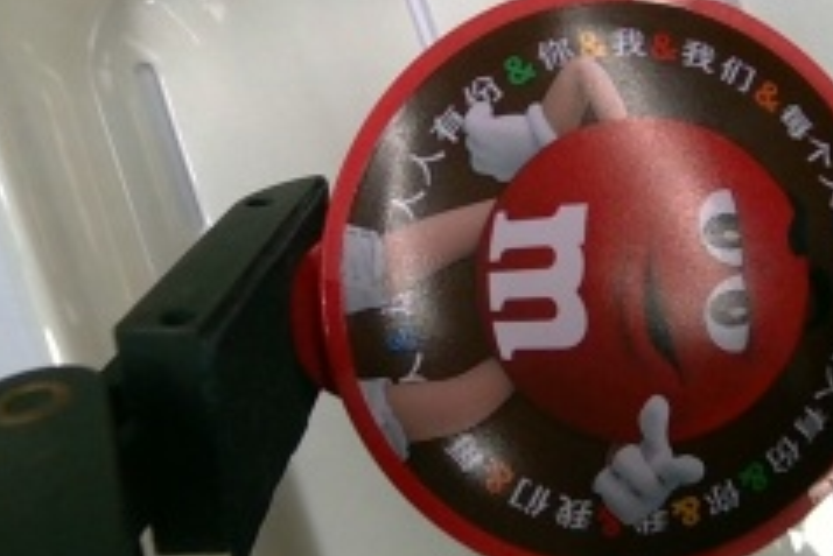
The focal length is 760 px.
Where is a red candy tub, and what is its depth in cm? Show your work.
Position in the image: (610, 354)
Edge pixels: (405, 74), (825, 494)
Size in pixels = √((825 − 405)² + (494 − 74)²) = 594 px
Real size ≈ 6.1 cm
Distance from the camera = focal length × real size ÷ size in pixels = 760 × 6.1 ÷ 594 = 7.8 cm
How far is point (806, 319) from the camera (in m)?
0.079
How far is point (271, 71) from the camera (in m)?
0.155
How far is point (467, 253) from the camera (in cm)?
7.8
